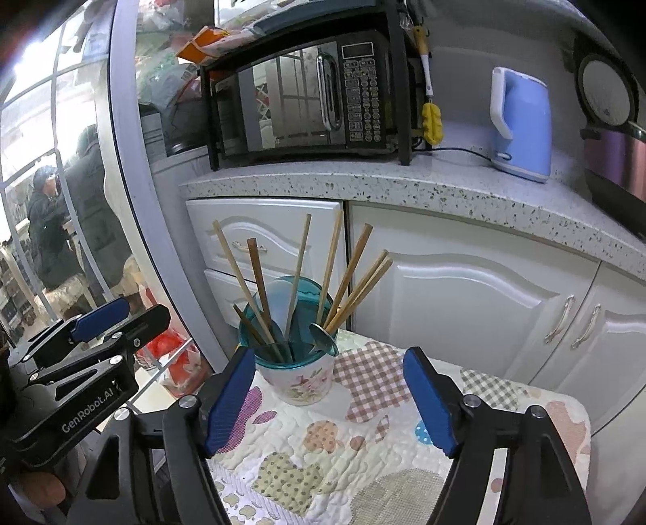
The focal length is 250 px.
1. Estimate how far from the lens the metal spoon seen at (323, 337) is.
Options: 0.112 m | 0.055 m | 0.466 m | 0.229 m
0.229 m
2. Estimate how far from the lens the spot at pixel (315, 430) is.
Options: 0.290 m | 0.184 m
0.290 m
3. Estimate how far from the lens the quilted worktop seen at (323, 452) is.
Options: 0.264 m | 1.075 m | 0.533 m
0.264 m
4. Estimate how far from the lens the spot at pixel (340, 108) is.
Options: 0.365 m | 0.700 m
0.365 m
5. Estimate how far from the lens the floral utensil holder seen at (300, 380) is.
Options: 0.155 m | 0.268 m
0.268 m
